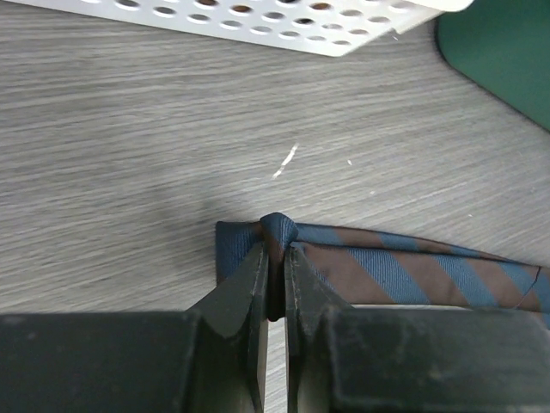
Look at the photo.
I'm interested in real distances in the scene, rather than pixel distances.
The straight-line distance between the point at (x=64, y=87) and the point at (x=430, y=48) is 8.8 inches.
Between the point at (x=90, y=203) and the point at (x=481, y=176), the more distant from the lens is the point at (x=481, y=176).
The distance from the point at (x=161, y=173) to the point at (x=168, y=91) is 1.6 inches.
